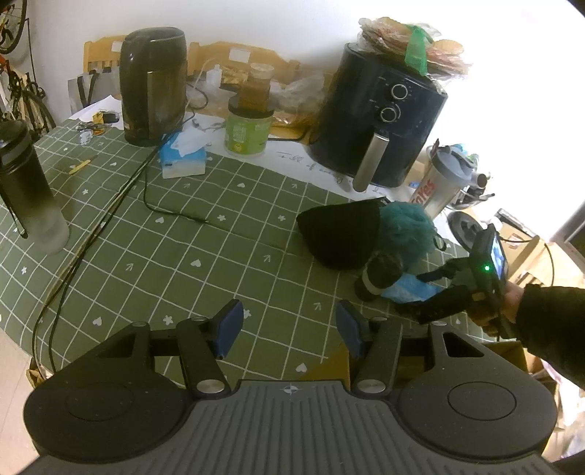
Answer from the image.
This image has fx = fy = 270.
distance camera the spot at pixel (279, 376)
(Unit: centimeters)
~30.6 cm.
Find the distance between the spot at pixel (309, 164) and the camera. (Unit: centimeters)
~58.4 cm.
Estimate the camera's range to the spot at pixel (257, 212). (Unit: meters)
~0.460 m.
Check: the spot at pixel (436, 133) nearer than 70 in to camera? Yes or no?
Yes.
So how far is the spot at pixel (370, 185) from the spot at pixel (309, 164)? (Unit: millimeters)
~145 mm.
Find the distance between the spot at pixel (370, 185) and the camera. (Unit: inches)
~23.3 in.
